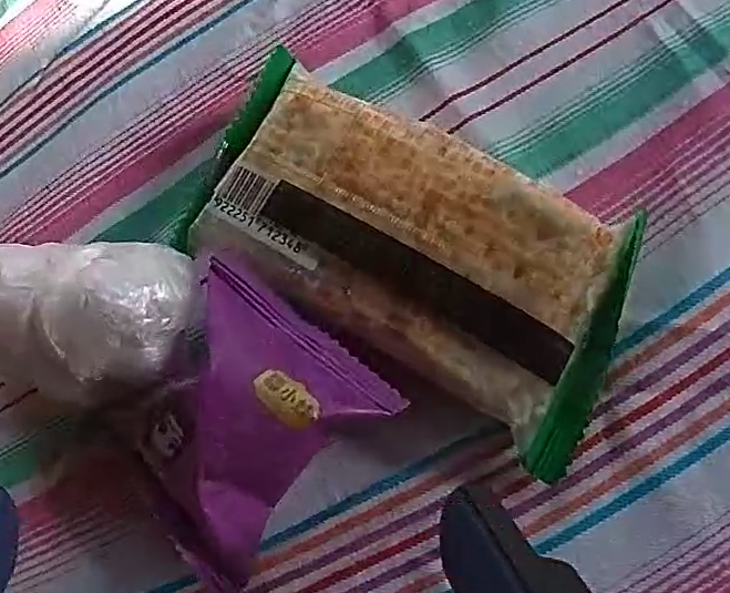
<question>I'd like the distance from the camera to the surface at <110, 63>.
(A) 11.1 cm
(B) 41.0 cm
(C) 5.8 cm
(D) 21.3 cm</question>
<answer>D</answer>
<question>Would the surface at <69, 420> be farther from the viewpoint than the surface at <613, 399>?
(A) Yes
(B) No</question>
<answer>A</answer>
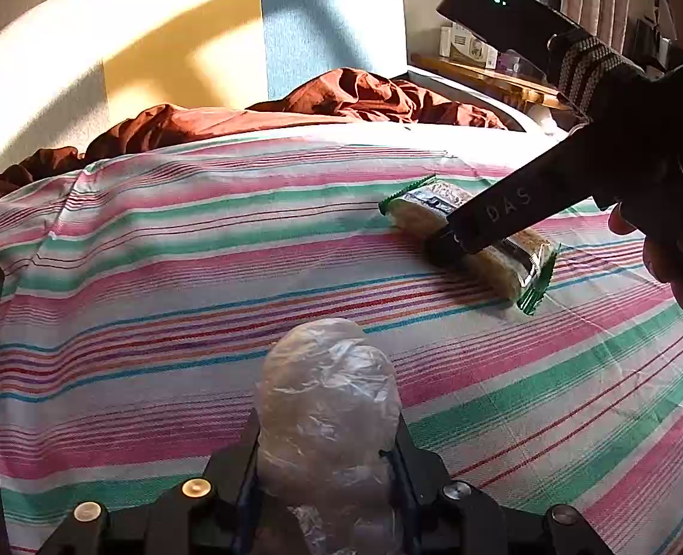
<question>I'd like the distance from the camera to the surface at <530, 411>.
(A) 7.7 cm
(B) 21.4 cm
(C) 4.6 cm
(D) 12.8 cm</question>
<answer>D</answer>
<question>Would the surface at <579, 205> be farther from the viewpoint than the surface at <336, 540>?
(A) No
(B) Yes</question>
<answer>B</answer>
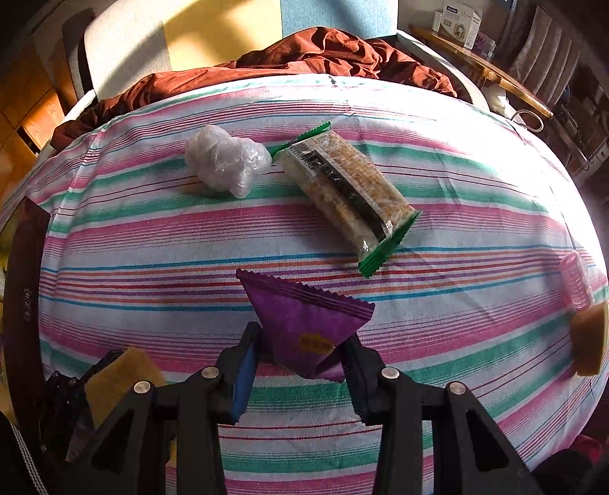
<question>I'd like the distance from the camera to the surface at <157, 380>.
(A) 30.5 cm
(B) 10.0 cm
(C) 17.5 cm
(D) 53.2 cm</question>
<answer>B</answer>
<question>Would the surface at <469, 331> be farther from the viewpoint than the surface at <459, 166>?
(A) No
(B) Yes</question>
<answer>A</answer>
